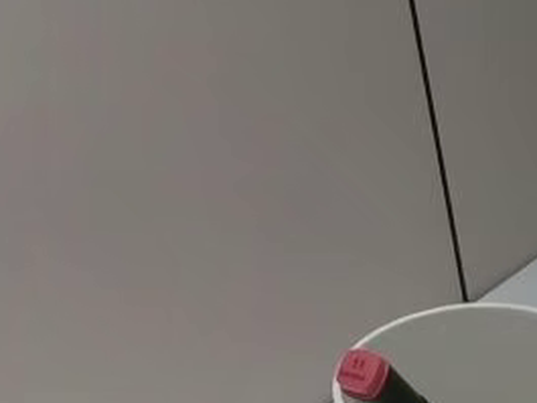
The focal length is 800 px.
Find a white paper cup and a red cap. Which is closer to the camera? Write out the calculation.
White paper cup: at (521, 379), depth ~ 29.5 cm
Red cap: at (363, 369), depth ~ 22.9 cm
Comparison: 22.9 < 29.5
Closer to the camera: red cap
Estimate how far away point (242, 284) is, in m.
0.420
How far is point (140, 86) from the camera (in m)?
0.373
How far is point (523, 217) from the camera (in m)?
0.536
